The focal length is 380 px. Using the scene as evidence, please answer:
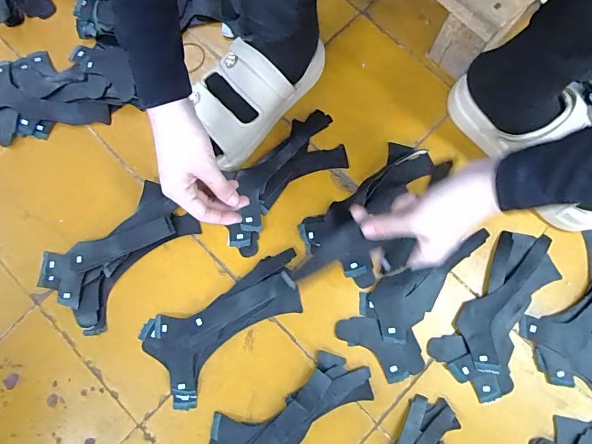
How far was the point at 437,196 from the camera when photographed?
0.33 m

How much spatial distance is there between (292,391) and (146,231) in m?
0.27

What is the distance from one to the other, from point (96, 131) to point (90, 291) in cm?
21.9

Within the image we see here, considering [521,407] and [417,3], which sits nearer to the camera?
[521,407]

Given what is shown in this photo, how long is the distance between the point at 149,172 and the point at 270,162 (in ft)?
0.54

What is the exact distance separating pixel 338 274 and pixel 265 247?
0.10 metres

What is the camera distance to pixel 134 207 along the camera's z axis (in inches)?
19.91

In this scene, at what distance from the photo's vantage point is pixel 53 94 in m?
0.53

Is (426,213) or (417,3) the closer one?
(426,213)

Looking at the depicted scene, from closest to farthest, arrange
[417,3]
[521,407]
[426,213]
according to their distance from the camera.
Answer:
[426,213], [521,407], [417,3]

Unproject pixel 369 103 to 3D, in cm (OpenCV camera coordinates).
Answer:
(10.5, -16.9, 54.8)

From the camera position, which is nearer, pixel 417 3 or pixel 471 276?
pixel 471 276

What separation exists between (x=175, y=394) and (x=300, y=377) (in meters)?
0.15

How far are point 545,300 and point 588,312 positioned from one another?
0.162 feet

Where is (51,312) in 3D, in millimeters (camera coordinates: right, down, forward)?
(-308, 114, 482)

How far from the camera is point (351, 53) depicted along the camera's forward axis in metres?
0.56

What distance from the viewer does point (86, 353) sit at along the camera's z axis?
0.47 metres

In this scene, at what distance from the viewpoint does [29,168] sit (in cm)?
52.5

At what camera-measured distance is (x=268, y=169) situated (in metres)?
0.51

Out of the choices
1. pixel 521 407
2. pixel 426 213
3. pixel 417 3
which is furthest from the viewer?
pixel 417 3

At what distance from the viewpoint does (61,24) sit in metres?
0.57

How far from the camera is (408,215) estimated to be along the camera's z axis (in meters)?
0.35

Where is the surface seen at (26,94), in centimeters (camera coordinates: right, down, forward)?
(-37.2, -17.7, 53.0)
